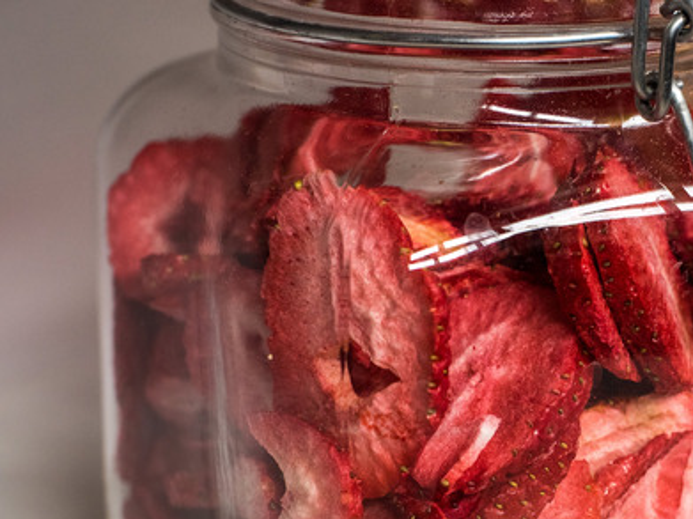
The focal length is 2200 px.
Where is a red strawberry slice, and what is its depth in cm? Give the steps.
Position in the image: (351, 326)
Edge pixels: (316, 178), (387, 489)
Span in pixels = sqrt((387 - 316)^2 + (489 - 178)^2) = 319 px
True span: about 4.6 cm
Depth = focal length * true span / span in pixels = 2200 * 4.6 / 319 = 31.7 cm
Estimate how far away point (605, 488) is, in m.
0.326
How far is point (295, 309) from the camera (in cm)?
32.1
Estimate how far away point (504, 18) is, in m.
0.323
